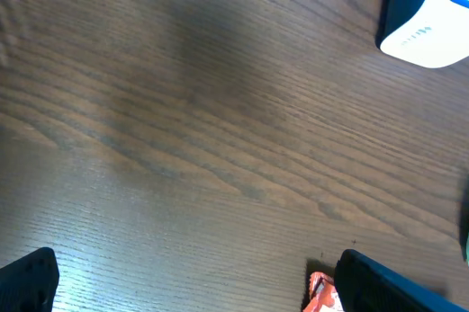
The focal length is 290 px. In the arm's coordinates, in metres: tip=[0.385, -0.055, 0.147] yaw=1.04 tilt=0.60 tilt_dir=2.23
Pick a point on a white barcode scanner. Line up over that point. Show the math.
White barcode scanner: at (429, 37)
Spot straight below the gripper: (148, 218)
Gap right in the picture: about 0.260 m
Gap up in the picture: about 0.172 m
Picture right, in the arm's axes = (cos(yaw), sin(yaw)) = (cos(1.04), sin(1.04)) = (0.506, 0.862)
Picture up, in the arm's axes = (-sin(yaw), cos(yaw)) = (-0.862, 0.506)
Move = gap right * picture right + gap up * picture up = 0.260 * (0.506, 0.862) + 0.172 * (-0.862, 0.506) = (-0.017, 0.311) m
New position = tip + move = (0.385, -0.055) + (-0.017, 0.311) = (0.368, 0.256) m
Length of the move = sqrt((-0.017)^2 + 0.311^2) = 0.311 m
Lined up to begin with (within 0.02 m)? 0.311 >= 0.02, so no
